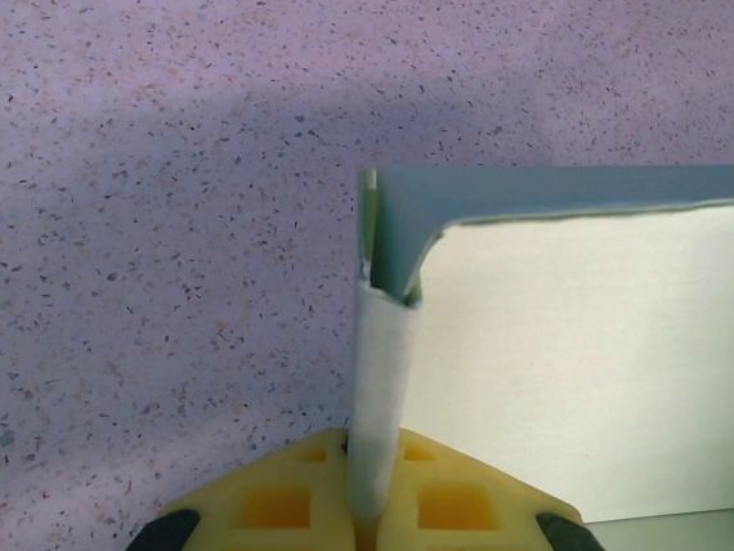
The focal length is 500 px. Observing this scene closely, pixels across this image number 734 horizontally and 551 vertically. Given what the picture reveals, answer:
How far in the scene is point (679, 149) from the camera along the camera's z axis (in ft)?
1.033

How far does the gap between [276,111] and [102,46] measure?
0.262 ft

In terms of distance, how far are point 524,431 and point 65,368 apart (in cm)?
15.4

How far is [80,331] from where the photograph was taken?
17.8 cm

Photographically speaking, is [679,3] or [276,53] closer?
[276,53]

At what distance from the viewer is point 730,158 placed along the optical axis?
32.8 centimetres

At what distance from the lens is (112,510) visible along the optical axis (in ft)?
0.538

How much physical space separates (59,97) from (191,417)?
0.468ft

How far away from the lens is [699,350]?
12.9 centimetres

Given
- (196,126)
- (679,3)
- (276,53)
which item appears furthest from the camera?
(679,3)

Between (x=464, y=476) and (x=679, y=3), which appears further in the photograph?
(x=679, y=3)

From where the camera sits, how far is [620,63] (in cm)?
32.6

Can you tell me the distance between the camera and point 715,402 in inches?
5.44

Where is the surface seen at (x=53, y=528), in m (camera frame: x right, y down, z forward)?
(-0.100, 0.081, 0.157)

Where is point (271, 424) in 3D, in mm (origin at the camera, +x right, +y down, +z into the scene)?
(-36, 56, 188)

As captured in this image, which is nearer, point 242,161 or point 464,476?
point 464,476

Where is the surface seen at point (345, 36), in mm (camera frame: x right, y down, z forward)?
(-11, -126, 262)

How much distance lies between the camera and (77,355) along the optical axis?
176 mm

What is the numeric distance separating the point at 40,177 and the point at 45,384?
0.264ft

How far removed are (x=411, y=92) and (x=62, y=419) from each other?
0.706 ft

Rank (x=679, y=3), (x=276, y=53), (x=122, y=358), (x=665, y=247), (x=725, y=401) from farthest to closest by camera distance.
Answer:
(x=679, y=3) → (x=276, y=53) → (x=122, y=358) → (x=725, y=401) → (x=665, y=247)

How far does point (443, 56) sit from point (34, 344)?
241 millimetres

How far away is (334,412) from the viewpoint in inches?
7.78
